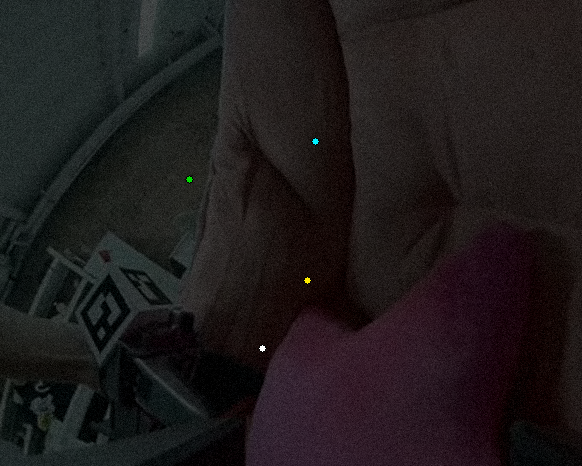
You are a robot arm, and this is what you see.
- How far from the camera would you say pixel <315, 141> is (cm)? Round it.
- 26 cm or so.
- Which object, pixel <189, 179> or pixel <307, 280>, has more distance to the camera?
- Pixel <189, 179>, by depth.
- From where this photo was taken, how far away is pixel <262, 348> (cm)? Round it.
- Maybe 28 cm.
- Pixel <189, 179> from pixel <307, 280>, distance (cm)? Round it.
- roughly 392 cm
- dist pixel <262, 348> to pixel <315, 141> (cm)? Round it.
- Around 23 cm, point to point.
